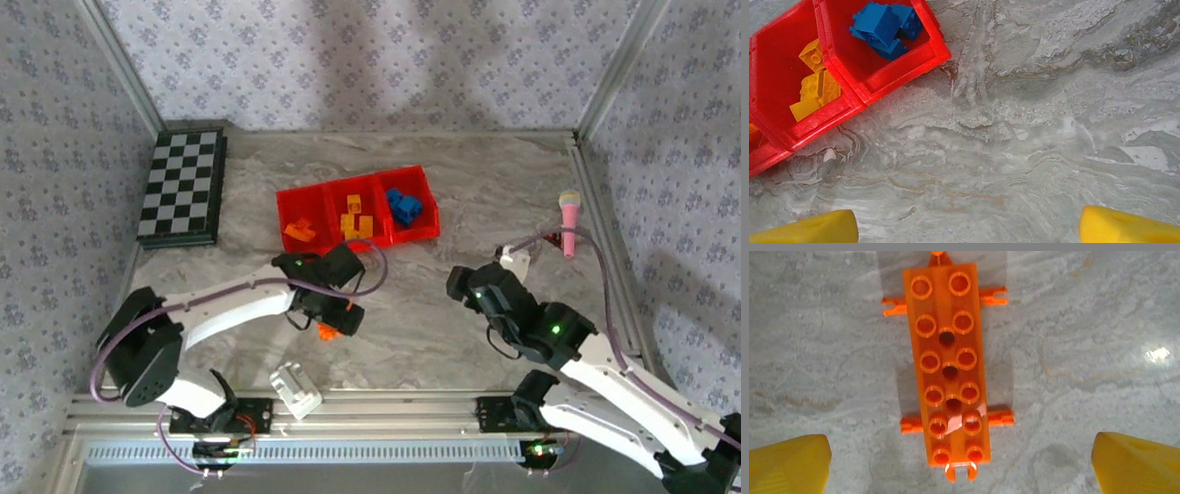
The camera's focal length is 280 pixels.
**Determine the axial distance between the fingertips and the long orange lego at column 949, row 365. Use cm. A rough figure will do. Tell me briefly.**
Around 5 centimetres forward.

